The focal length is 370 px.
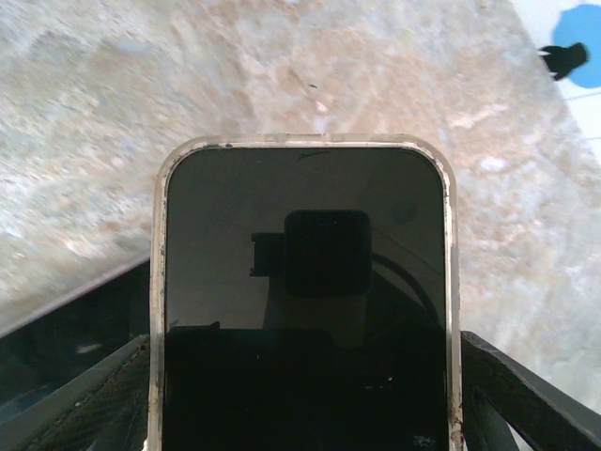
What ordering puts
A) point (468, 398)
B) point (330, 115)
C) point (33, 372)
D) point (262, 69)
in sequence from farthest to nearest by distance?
point (330, 115) > point (262, 69) > point (33, 372) > point (468, 398)

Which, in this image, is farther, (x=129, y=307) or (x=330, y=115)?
(x=330, y=115)

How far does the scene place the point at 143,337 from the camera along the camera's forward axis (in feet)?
0.294

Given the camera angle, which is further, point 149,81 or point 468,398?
point 149,81

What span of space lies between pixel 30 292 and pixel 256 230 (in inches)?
5.26

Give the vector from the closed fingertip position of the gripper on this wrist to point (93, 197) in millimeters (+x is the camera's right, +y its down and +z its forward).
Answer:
(-99, -47, 78)

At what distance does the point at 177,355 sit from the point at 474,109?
0.300 meters

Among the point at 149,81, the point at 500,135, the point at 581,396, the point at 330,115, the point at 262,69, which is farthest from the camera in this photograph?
the point at 581,396

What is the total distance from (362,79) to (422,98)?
0.183 ft

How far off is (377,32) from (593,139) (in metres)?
0.300

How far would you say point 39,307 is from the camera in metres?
0.164

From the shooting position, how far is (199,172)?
94mm

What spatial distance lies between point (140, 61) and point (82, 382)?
6.39 inches

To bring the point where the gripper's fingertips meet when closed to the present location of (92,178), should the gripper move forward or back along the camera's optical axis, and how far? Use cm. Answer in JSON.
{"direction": "forward", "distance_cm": 7.7}

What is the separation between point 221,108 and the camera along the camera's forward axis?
0.200m

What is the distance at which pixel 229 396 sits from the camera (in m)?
0.088

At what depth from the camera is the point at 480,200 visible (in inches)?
12.00

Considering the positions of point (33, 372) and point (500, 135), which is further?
point (500, 135)

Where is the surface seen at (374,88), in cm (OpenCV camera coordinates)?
(5.1, -9.4, 24.9)

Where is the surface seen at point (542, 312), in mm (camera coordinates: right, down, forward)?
(237, 83, 355)

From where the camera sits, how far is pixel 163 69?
0.609ft

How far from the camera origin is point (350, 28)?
0.238 meters

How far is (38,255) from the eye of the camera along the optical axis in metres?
0.164

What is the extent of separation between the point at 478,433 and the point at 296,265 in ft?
0.181

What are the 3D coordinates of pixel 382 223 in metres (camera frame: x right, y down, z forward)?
(0.021, -0.001, 0.091)

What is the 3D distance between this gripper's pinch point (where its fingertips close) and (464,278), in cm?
24.4

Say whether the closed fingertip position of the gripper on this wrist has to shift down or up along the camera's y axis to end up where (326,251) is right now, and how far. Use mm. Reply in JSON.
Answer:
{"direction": "up", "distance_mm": 27}
